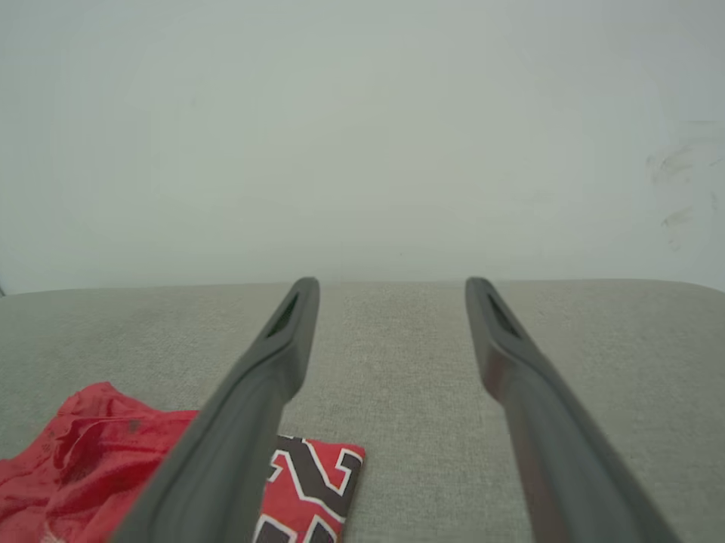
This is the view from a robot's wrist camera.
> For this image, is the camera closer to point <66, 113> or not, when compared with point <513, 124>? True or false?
False.
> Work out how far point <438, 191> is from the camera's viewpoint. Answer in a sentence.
The estimated depth of point <438, 191> from the camera is 59.4 centimeters.
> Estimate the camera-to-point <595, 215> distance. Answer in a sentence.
Relative to the camera, point <595, 215> sits at a depth of 55.9 centimeters.
